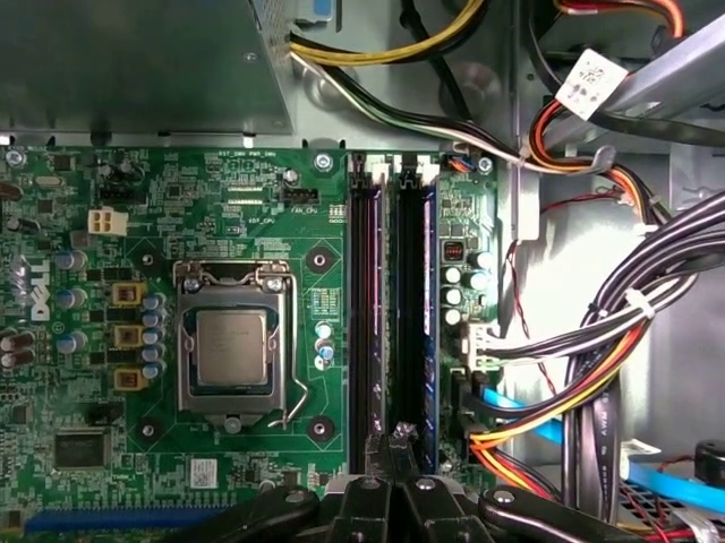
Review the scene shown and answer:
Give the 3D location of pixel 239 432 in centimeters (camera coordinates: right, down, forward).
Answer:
(-5.4, 6.9, 19.9)

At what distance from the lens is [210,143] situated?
0.202 meters

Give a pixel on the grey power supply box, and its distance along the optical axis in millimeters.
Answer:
(137, 68), 139 millimeters

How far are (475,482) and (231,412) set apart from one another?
11.3 cm

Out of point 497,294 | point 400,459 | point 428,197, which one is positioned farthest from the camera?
point 497,294

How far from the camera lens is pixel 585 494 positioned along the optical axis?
15.3 cm

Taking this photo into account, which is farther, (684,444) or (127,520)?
(684,444)

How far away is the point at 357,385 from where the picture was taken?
7.81 inches

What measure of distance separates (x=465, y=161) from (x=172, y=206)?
5.13 inches

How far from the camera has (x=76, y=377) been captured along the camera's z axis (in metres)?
0.195

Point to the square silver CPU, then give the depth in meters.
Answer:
(229, 345), 0.193 meters

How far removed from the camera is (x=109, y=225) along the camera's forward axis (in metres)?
0.189

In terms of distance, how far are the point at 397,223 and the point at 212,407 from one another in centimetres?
11.3

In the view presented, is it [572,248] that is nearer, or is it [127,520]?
[127,520]

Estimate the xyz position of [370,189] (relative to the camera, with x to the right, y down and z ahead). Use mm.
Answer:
(4, -38, 194)

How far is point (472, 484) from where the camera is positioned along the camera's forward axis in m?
0.200

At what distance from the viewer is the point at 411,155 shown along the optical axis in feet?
0.615

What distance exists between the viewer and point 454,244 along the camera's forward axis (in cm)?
19.7

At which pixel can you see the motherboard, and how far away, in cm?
[171,182], 19.7 cm

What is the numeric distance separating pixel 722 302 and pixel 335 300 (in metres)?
0.200
